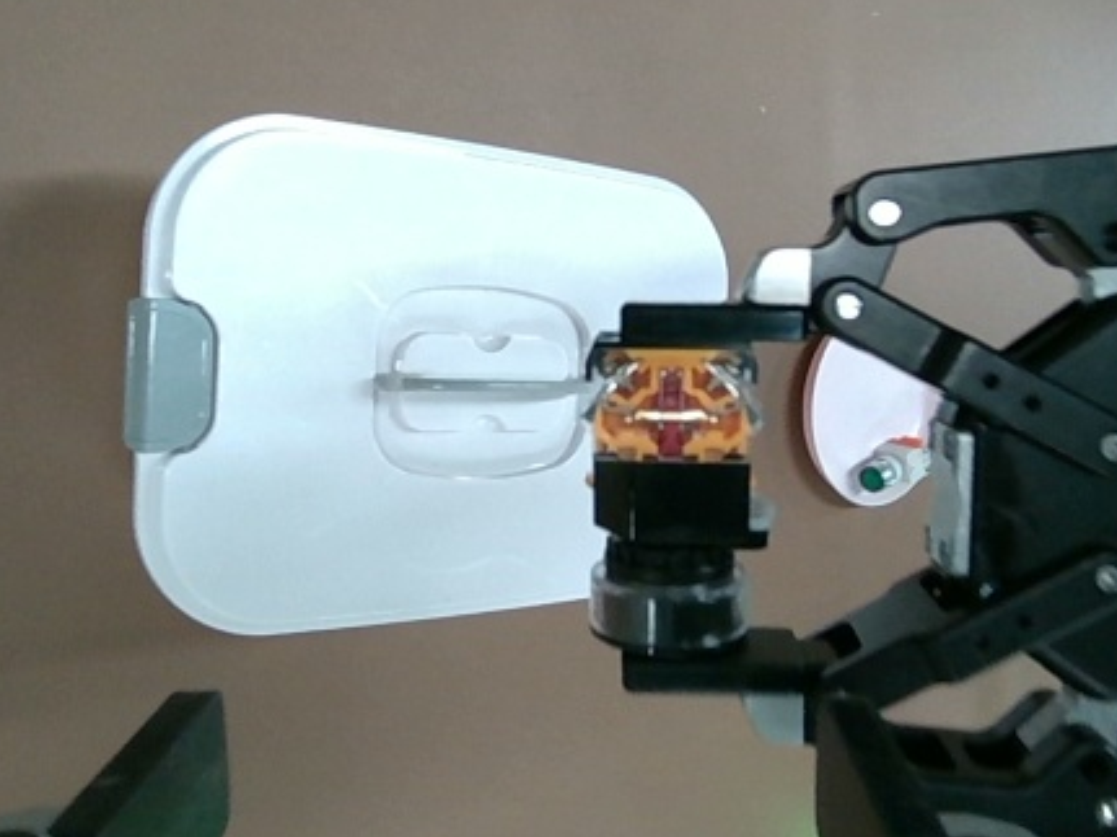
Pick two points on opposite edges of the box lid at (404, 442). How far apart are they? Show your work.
True size: about 24.2 cm
Endpoints: (374, 626), (455, 140)
Size in the image = sqrt((455 - 374)^2 + (626 - 140)^2) = 493 px
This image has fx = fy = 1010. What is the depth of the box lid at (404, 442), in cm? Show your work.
Distance from the camera = focal length * true size / size in the image = 1010 * 24.2 / 493 = 49.6 cm
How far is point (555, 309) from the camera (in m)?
0.540
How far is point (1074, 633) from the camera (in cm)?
20.8
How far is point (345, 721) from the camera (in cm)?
64.6
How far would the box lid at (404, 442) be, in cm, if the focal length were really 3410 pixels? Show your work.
Distance from the camera = focal length * true size / size in the image = 3410 * 24.2 / 493 = 167.4 cm
